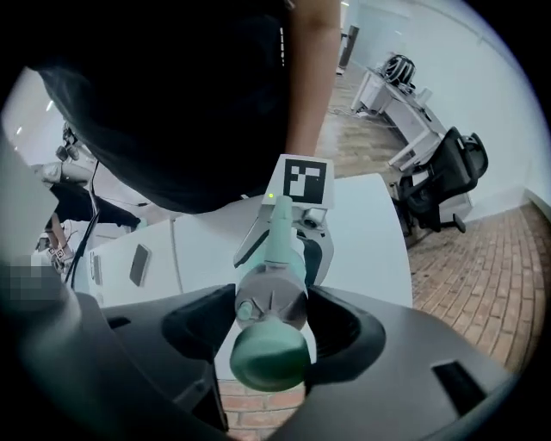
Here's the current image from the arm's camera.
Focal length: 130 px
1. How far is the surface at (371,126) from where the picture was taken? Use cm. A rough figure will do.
142 centimetres
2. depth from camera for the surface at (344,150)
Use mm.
1307 millimetres
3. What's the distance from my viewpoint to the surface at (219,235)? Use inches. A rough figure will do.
14 inches
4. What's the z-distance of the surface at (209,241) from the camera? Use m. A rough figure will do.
0.36 metres
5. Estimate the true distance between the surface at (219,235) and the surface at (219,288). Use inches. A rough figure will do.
12 inches
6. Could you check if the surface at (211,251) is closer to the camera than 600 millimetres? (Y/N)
Y
